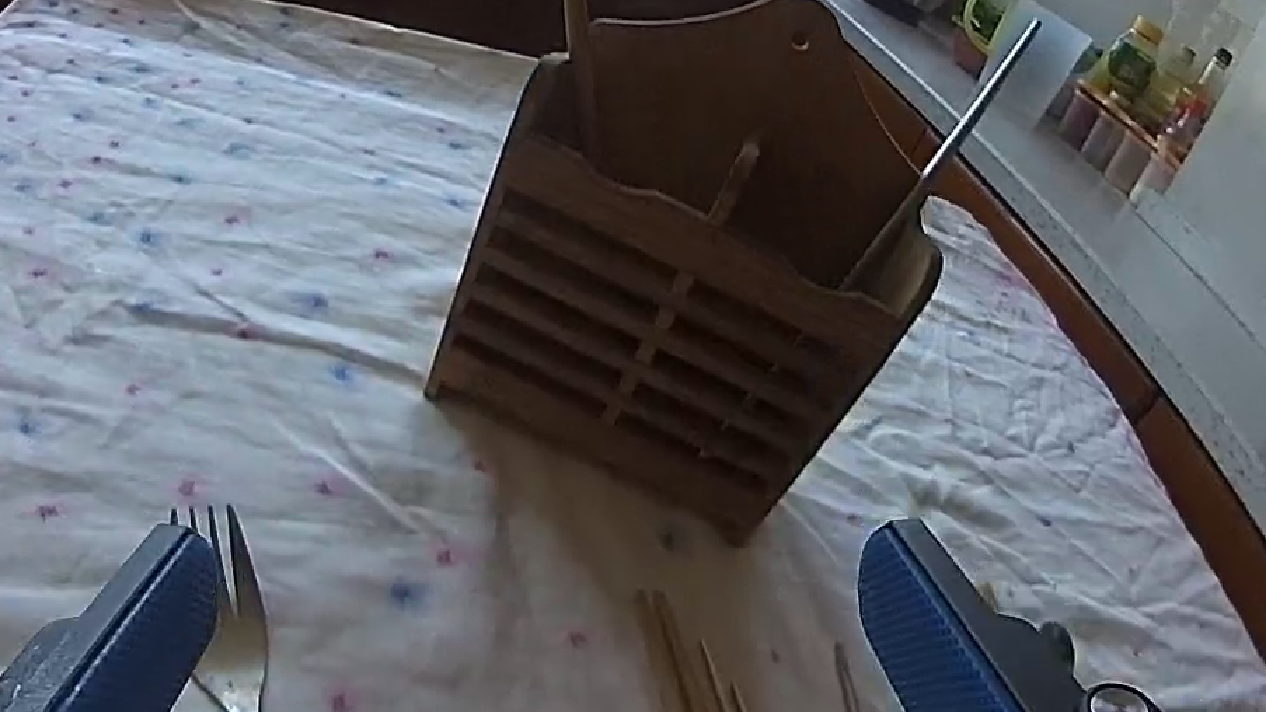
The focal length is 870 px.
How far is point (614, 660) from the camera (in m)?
0.263
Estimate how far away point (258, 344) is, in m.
0.322
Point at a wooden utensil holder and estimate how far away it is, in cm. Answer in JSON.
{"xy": [654, 303], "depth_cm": 28.9}
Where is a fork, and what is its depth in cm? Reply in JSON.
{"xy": [233, 670], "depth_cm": 21.6}
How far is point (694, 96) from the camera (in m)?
0.312
